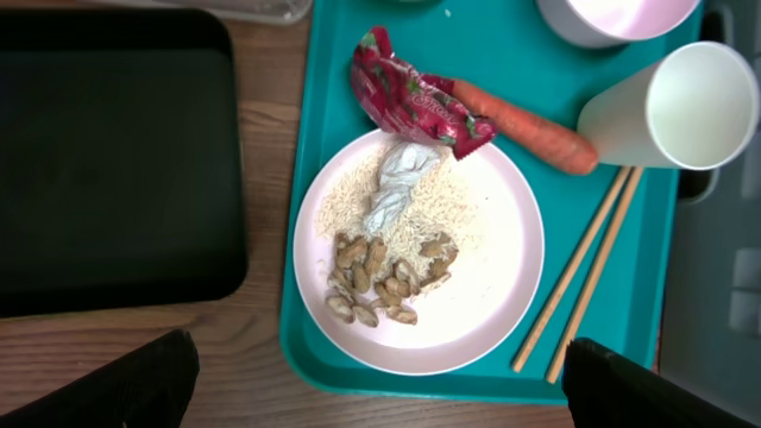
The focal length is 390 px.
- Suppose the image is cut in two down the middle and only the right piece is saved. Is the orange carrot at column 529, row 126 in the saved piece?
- yes
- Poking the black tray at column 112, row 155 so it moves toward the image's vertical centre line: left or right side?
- left
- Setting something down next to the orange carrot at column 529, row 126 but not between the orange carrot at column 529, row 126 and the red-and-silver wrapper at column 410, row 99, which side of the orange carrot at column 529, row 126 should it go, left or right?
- right
